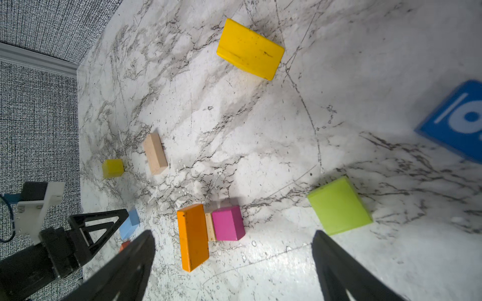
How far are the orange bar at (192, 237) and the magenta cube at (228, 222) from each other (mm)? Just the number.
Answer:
41
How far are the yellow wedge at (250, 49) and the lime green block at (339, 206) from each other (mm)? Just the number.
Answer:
139
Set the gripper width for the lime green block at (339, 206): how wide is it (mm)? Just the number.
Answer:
31
